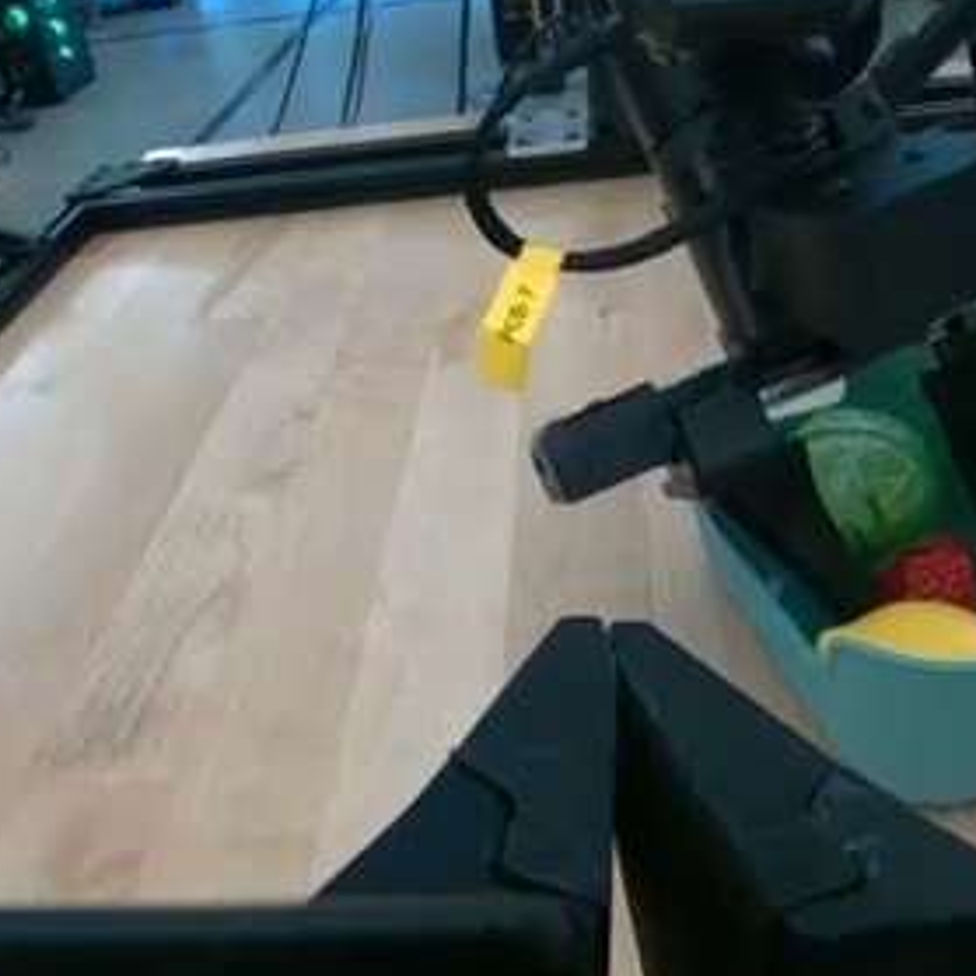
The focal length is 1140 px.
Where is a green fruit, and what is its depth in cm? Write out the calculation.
Pixel: (872, 467)
Edge pixels: (840, 406), (908, 541)
Span in the image = sqrt((908 - 840)^2 + (541 - 406)^2) = 151 px
Real span ≈ 4.3 cm
Depth = focal length * real span / span in the image = 1140 * 4.3 / 151 = 32.5 cm
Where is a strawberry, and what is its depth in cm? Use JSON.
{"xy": [935, 564], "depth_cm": 31.6}
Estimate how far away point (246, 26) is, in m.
4.744
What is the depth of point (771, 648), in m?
0.327
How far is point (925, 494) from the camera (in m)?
0.323
